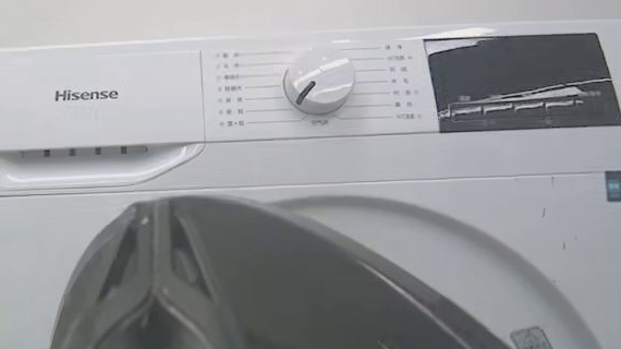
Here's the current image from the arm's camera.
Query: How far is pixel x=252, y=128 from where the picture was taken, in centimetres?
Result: 47.6
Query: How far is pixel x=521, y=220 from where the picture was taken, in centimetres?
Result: 51.6
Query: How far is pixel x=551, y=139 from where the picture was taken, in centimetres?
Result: 53.8
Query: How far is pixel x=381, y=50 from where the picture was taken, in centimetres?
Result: 52.3
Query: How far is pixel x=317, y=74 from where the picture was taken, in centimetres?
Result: 48.8
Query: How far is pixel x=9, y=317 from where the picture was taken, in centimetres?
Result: 39.3
